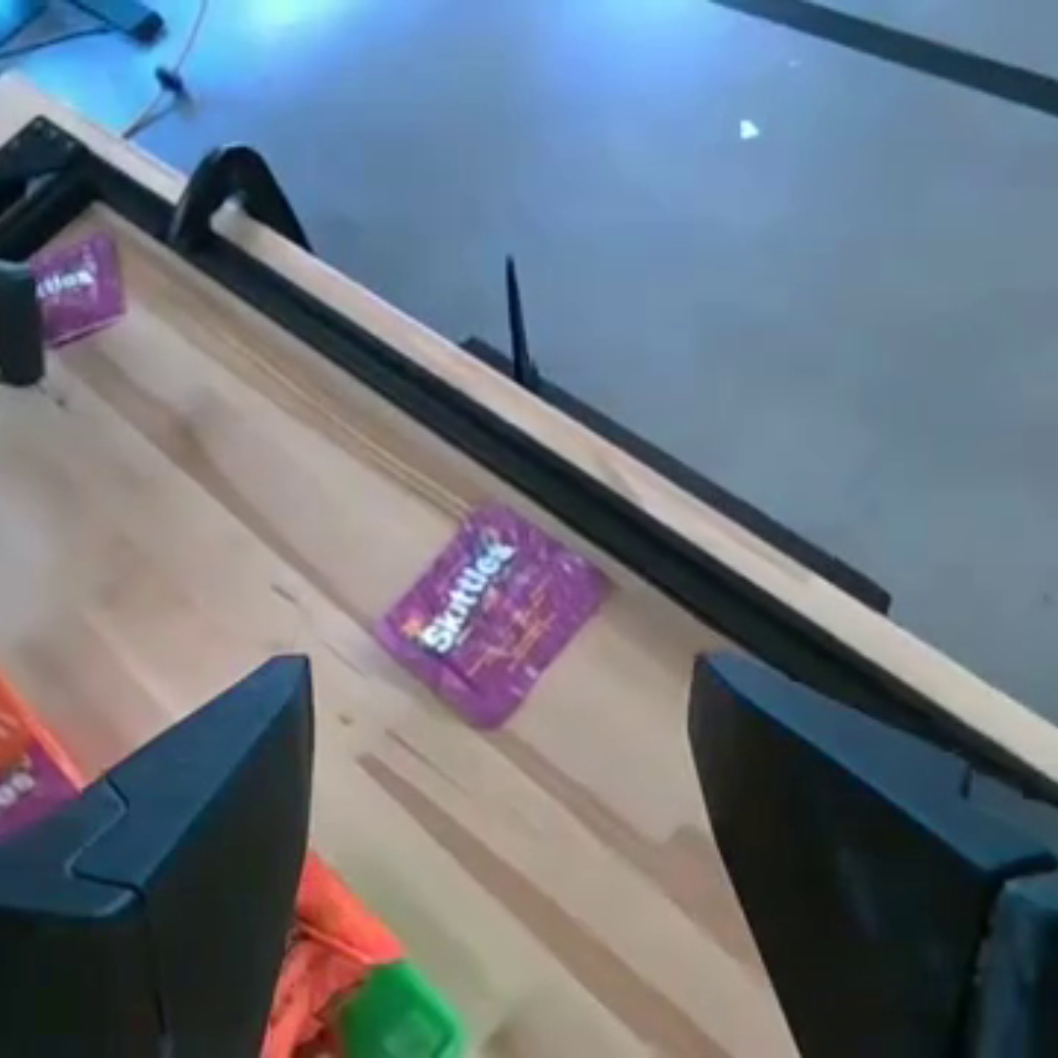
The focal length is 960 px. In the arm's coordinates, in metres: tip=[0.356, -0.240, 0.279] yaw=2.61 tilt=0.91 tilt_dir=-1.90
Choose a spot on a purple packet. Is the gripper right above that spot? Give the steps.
Purple packet: at (506, 598)
Going straight down, the gripper lands at: (660, 960)
Gap right in the image: about -0.048 m
Gap up in the image: about 0.147 m
Image right, in the arm's axes = (cos(yaw), sin(yaw)) = (cos(2.61), sin(2.61)) = (-0.862, 0.507)
Image up, in the arm's axes = (-sin(yaw), cos(yaw)) = (-0.507, -0.862)
Move = gap right * image right + gap up * image up = -0.048 * (-0.862, 0.507) + 0.147 * (-0.507, -0.862) = (-0.033, -0.151) m
Target = tip + move = (0.356, -0.240) + (-0.033, -0.151) = (0.323, -0.391) m
Distance to move = sqrt((-0.033)^2 + (-0.151)^2) = 0.155 m
Lined up (within 0.02 m)? 0.155 >= 0.02, so no
